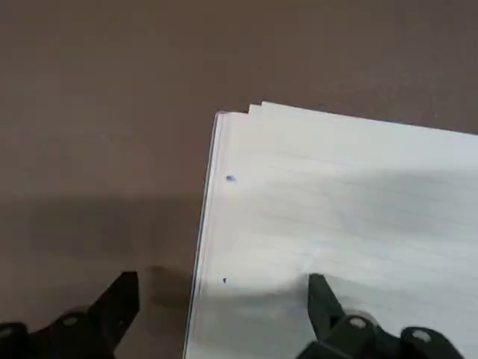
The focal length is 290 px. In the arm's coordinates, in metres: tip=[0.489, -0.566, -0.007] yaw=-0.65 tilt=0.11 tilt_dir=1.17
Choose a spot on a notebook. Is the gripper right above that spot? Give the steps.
Notebook: at (362, 202)
Spot straight below the gripper: (224, 277)
Error right in the picture ≈ 0.069 m
Error up in the picture ≈ 0.041 m
Picture right, in the arm's axes = (cos(yaw), sin(yaw)) = (cos(-0.65), sin(-0.65)) = (0.796, -0.605)
Picture up, in the arm's axes = (-sin(yaw), cos(yaw)) = (0.605, 0.796)
Move = error right × picture right + error up × picture up = 0.069 × (0.796, -0.605) + 0.041 × (0.605, 0.796) = (0.080, -0.009) m
New position = tip + move = (0.489, -0.566) + (0.080, -0.009) = (0.569, -0.575) m
Length of the move = √(0.080² + (-0.009)²) = 0.081 m
Lined up (within 0.02 m)? 0.081 ≥ 0.02, so no
